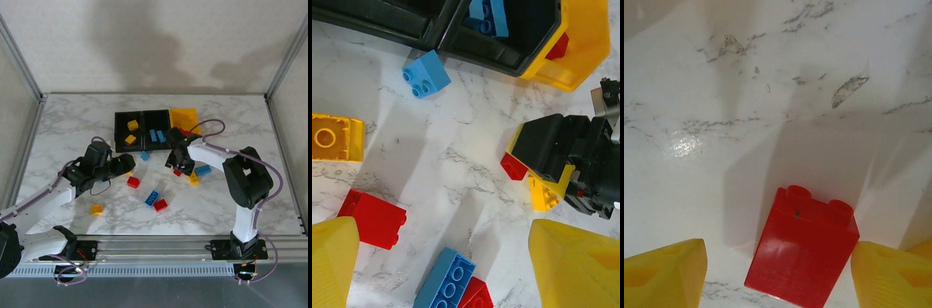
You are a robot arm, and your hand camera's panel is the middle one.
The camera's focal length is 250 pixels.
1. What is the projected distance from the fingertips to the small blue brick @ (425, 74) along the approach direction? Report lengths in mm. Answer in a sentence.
The approach-axis offset between the TCP and the small blue brick @ (425, 74) is 146 mm.
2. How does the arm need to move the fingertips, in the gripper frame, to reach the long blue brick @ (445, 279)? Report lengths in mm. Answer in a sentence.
Getting the fingertips onto the long blue brick @ (445, 279) requires moving 2 mm right, 145 mm down and 76 mm forward.
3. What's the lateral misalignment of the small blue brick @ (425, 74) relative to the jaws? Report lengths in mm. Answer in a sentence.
The arm's lateral step to align the jaws with the small blue brick @ (425, 74) is 17 mm left.
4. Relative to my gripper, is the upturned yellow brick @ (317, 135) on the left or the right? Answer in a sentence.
To grasp the upturned yellow brick @ (317, 135), the jaws have to slide left.
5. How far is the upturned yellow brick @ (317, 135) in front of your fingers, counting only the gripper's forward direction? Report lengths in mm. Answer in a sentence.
The forward offset of the upturned yellow brick @ (317, 135) from the gripper's fingertips along the gripper's axis is 83 mm.
